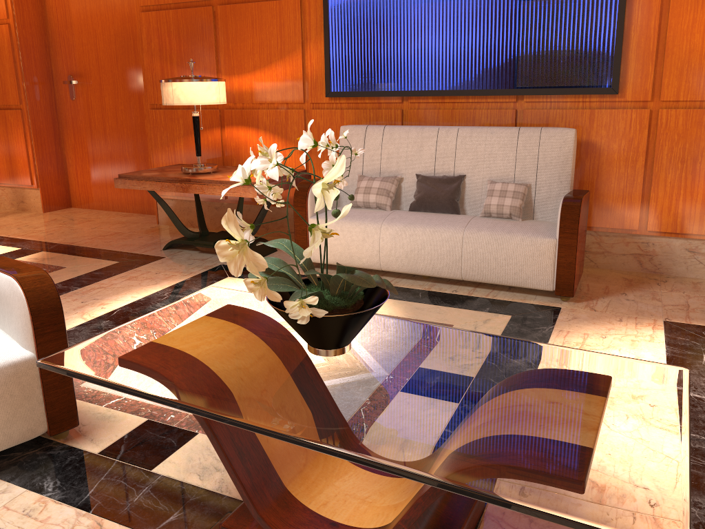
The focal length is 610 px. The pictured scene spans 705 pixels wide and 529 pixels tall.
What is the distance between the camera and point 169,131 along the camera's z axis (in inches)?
208

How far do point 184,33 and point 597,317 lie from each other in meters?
3.82

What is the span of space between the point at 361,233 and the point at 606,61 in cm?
181

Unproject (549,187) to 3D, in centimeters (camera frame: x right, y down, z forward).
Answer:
(120, -32, 373)

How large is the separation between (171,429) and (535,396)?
1.39 meters

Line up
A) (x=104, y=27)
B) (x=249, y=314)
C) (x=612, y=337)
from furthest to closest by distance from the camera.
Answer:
(x=104, y=27), (x=612, y=337), (x=249, y=314)

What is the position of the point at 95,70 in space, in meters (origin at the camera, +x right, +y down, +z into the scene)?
(-2.52, -1.66, 5.97)

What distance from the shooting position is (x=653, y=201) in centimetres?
379

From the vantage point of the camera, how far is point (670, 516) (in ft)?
3.33

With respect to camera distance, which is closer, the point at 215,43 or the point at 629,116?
the point at 629,116

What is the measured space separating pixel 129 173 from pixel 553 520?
4.17 m

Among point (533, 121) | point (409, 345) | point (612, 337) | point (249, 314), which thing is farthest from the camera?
point (533, 121)

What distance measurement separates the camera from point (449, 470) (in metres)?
1.15

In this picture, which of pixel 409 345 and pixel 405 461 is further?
pixel 409 345

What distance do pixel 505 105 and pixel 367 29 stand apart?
3.60 feet

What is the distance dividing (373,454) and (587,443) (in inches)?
17.0

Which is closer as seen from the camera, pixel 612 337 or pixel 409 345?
pixel 409 345

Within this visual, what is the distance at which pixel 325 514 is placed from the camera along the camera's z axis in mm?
1619

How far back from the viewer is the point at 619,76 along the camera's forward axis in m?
3.72

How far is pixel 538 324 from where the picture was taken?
314cm

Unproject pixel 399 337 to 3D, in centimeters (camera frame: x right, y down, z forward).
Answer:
(14, 28, 176)

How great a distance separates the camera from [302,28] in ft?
15.0

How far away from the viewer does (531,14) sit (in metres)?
3.80
